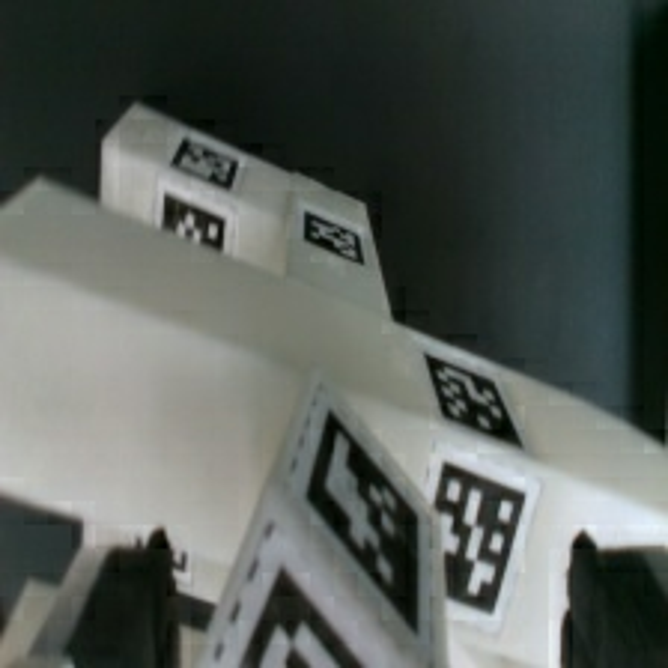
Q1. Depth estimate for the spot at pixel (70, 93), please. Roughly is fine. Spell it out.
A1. nineteen centimetres

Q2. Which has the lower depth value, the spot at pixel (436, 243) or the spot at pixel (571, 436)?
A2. the spot at pixel (571, 436)

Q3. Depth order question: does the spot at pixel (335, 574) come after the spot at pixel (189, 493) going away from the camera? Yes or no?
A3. no

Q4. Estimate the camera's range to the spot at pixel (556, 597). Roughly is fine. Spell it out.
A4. twelve centimetres

